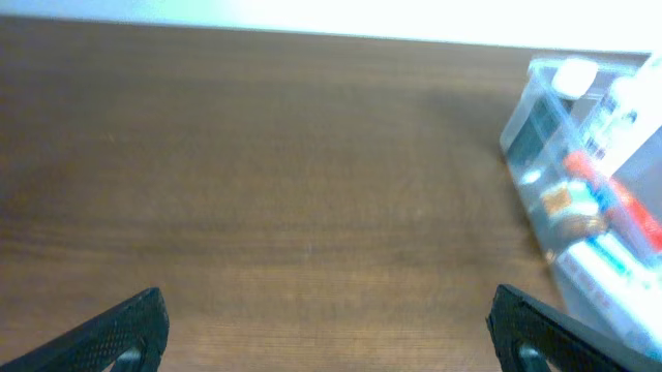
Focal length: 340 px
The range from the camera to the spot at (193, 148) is 0.369 meters.
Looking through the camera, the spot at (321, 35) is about 0.547 meters away.
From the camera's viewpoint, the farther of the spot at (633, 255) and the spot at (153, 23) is the spot at (153, 23).
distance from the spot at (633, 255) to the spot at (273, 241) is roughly 0.276 meters
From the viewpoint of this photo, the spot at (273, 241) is 0.303 meters away.
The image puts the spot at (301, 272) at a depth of 0.287 meters.
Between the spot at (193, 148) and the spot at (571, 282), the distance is 0.389 meters.
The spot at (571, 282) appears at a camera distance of 0.287 meters.
